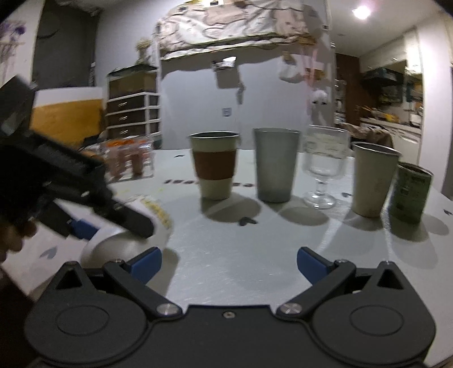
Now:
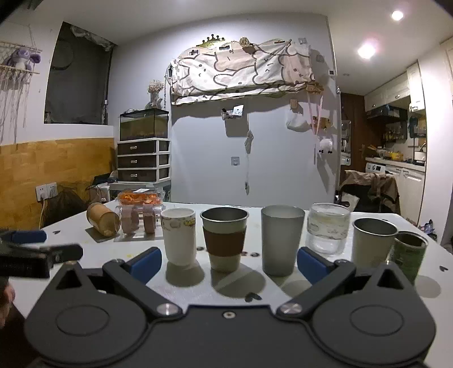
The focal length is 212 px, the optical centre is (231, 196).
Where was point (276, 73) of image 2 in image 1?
[268, 25]
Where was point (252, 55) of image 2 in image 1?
[243, 9]
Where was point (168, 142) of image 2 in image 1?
[157, 97]
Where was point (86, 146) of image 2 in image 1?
[74, 109]
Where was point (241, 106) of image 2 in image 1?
[232, 58]
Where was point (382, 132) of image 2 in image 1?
[378, 95]
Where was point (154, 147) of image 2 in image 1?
[143, 101]
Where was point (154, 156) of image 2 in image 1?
[144, 111]
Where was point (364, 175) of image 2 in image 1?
[359, 128]
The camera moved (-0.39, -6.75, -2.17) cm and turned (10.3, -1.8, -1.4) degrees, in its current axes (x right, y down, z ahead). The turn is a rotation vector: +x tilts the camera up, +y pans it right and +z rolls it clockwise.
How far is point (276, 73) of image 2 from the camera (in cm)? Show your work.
Match in image 1: (268, 25)
Lens distortion: too large to triangulate
Depth ≈ 111.8 cm
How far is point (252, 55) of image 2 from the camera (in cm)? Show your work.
Match in image 1: (243, 9)
Lens distortion: too large to triangulate
Depth ≈ 113.1 cm
